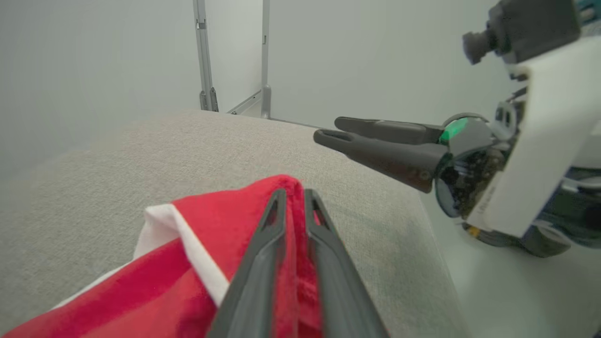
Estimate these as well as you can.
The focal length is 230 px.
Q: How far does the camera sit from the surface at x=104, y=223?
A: about 19.3 centimetres
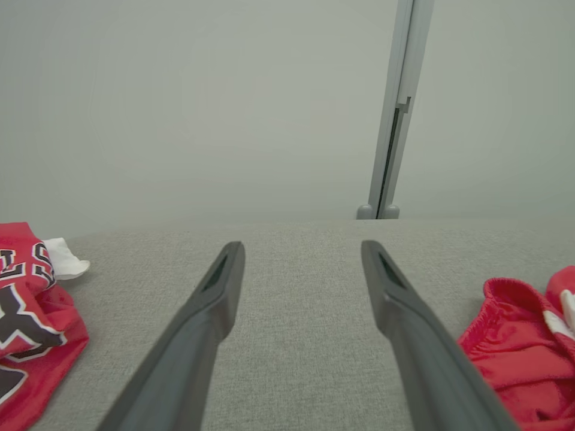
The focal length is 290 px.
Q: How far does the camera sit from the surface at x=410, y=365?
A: about 6.4 centimetres
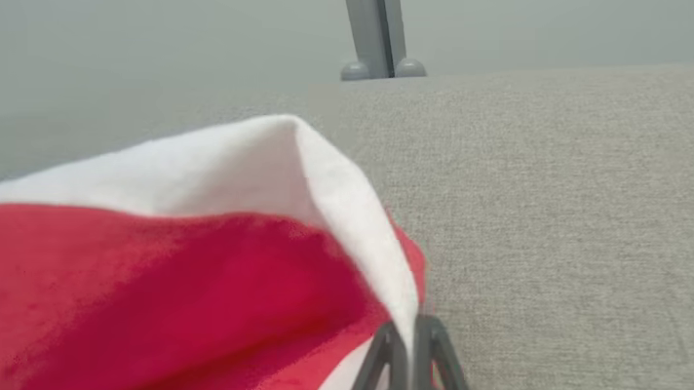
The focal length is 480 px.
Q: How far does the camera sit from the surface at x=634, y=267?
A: about 16.4 centimetres
